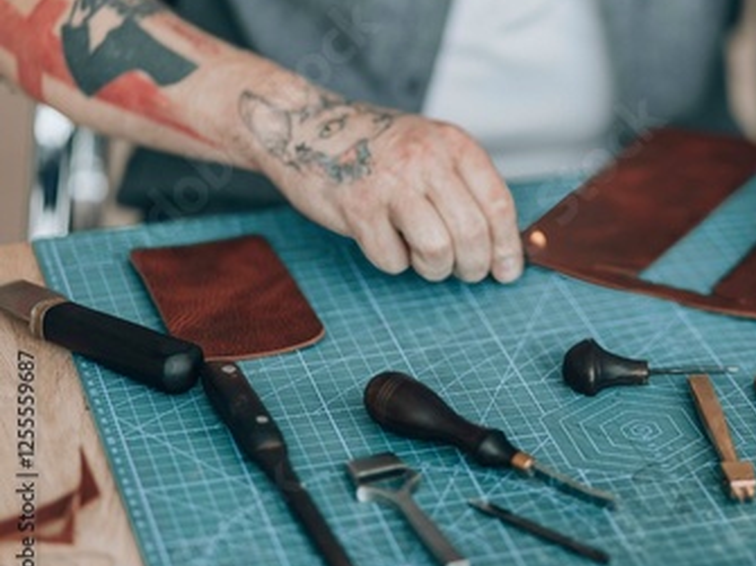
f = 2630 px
The actual distance between the leather tool with black handle at pixel (456,431) and the metal edge tool at pixel (400,497) is close to 44 mm.
The vector from the spot at pixel (533,7) to the spot at pixel (535,305) has a length of 314 mm.
Between the spot at pixel (535,305) and the metal edge tool at pixel (400,497), the one closer to the camera is the metal edge tool at pixel (400,497).
